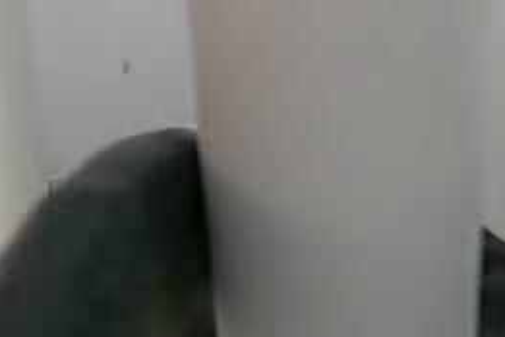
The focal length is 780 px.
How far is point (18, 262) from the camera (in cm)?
6.6
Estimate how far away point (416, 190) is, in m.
0.082
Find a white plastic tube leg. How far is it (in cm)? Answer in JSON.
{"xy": [327, 43], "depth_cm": 7.6}
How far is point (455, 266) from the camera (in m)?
0.087
